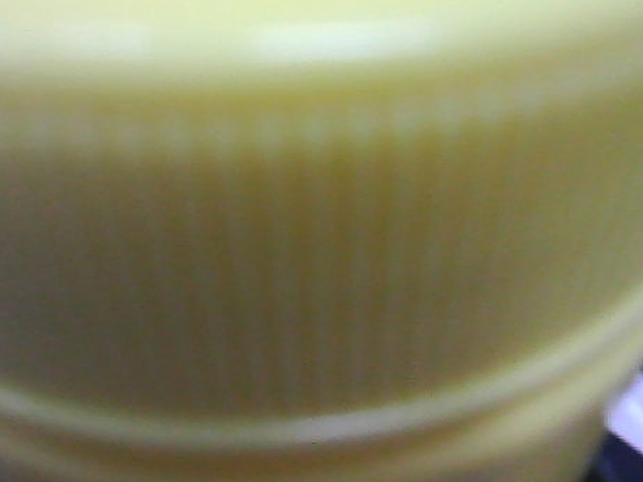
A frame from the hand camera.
Query: How far is the spot at pixel <444, 49> from me, looking through this camera?
A. 5 centimeters
B. 10 centimeters
Result: B
Query: How far does the spot at pixel <260, 197> lie from the point of view of this shot?
A. 9 centimeters
B. 6 centimeters
C. 4 centimeters
Result: A
Query: As seen in the photo, which lies farther from the camera: the spot at pixel <610, 238> or the spot at pixel <80, 2>?
A. the spot at pixel <610, 238>
B. the spot at pixel <80, 2>
Result: A
Query: What's the distance between the spot at pixel <351, 453> and the spot at pixel <212, 401>? No need to be exact.
Result: 2 centimeters
Query: I want to know how far the spot at pixel <351, 453> is from the camera.
A. 9 centimeters
B. 5 centimeters
Result: A
Query: Quick one: depth of the spot at pixel <212, 401>?
A. 4 centimeters
B. 9 centimeters
C. 46 centimeters
D. 21 centimeters
Result: B
